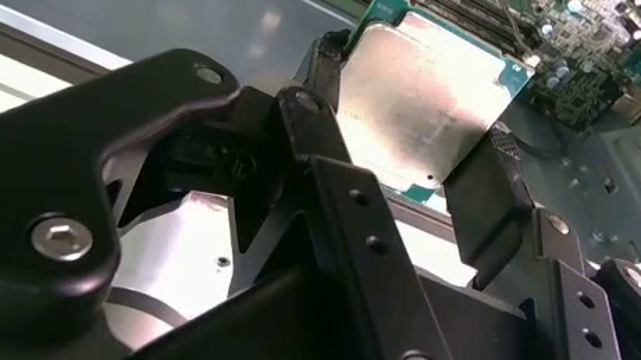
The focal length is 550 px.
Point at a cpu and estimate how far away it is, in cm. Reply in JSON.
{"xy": [424, 107], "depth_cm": 14.7}
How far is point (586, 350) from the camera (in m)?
0.084
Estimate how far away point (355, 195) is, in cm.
9.0
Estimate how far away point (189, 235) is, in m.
0.430
